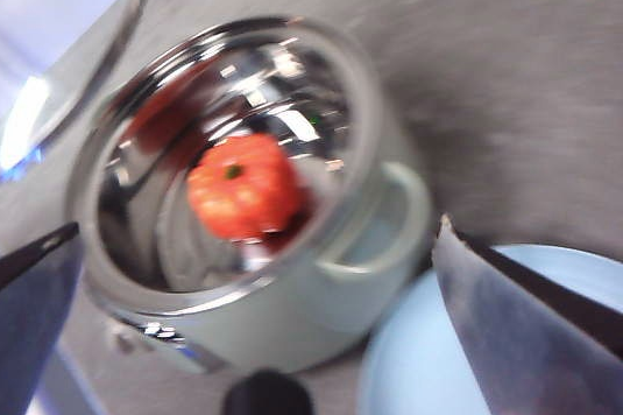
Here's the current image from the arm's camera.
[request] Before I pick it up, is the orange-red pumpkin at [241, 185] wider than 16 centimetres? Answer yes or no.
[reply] no
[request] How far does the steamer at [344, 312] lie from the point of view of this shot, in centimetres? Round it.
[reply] around 32 centimetres
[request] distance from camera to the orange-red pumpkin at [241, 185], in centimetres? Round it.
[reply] around 36 centimetres
